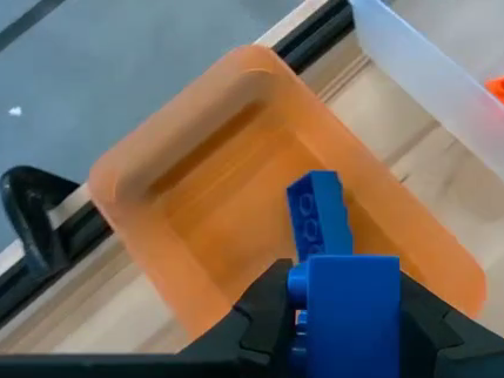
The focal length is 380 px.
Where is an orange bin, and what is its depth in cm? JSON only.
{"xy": [190, 181], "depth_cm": 26.6}
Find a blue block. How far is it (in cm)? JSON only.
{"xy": [355, 281], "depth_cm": 7.8}
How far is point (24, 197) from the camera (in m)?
0.248
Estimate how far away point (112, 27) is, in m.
1.231
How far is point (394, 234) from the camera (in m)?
0.238
